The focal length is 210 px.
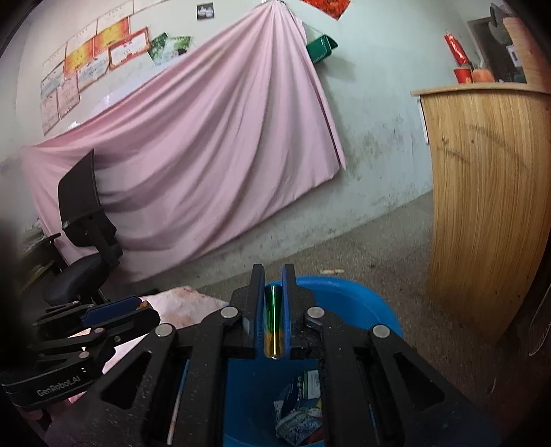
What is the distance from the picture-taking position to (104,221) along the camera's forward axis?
72.8cm

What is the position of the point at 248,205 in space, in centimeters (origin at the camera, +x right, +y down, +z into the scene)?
(-11.6, -6.6, 105.1)

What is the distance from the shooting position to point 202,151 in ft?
3.12

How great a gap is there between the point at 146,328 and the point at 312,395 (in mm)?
391

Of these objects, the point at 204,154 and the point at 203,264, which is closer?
the point at 204,154

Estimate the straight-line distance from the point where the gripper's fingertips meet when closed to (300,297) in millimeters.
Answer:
41

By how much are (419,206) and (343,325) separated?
1.56 meters

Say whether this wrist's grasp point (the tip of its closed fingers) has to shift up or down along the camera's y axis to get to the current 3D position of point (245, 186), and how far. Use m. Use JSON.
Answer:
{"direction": "up", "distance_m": 0.194}

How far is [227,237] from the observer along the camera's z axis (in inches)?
42.69

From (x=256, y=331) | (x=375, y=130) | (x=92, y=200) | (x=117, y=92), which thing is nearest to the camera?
(x=256, y=331)

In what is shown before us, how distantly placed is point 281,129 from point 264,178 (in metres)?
0.26

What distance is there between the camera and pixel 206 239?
104.2cm

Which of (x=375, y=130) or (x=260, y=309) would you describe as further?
(x=375, y=130)

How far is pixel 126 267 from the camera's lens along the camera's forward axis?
3.226ft

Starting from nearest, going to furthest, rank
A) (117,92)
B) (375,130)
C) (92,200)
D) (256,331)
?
(256,331) < (92,200) < (117,92) < (375,130)

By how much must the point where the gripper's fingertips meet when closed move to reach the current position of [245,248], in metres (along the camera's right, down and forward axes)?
(-0.152, 0.131, 1.061)

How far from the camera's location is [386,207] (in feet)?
4.28

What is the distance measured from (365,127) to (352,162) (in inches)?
9.72

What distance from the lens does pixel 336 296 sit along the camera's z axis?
0.924ft

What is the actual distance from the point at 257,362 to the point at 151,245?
36.53 inches

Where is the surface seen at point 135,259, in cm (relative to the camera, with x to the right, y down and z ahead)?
(-76.7, 22.8, 99.6)

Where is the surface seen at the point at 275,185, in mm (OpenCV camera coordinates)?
(20, -165, 1030)

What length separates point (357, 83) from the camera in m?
1.02

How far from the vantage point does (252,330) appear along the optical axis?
0.07 metres

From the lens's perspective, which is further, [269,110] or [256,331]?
[269,110]

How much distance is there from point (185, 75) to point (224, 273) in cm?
112.3

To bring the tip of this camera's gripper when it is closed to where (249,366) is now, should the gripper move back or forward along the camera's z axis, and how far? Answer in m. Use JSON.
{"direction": "forward", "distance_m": 0.180}
